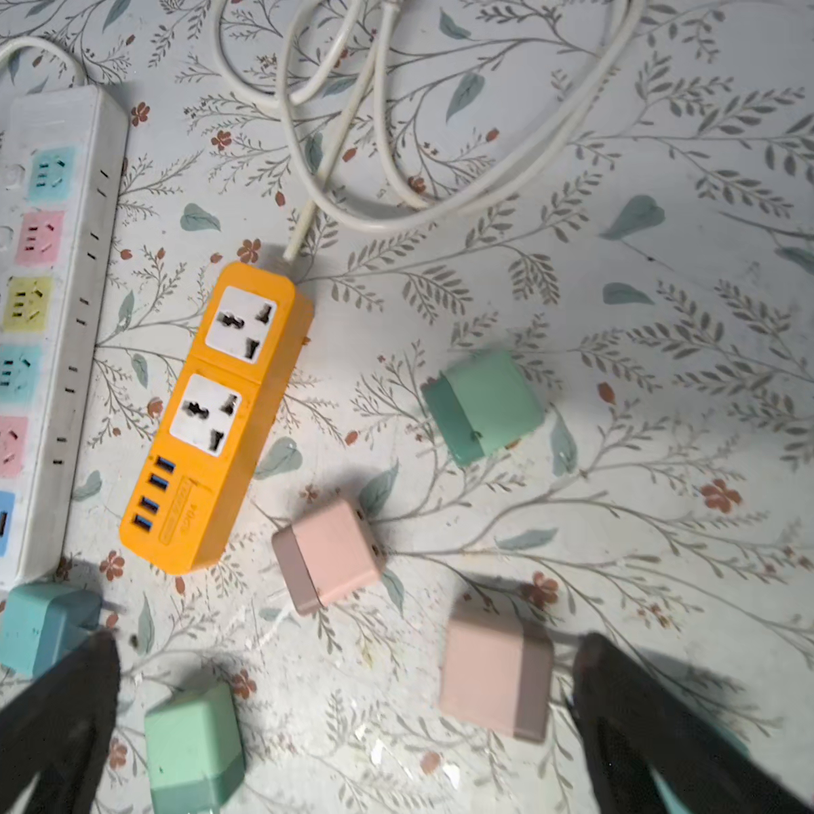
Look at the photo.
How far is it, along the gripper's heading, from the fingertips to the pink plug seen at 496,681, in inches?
approx. 2.5in
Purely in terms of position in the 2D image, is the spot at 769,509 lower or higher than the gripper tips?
higher
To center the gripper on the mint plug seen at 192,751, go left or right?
left
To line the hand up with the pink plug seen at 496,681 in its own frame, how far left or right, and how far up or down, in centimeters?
right by 6.2cm, down by 10.2cm
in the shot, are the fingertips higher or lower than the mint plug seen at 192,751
higher
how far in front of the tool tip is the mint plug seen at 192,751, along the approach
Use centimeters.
approx. 6.6cm
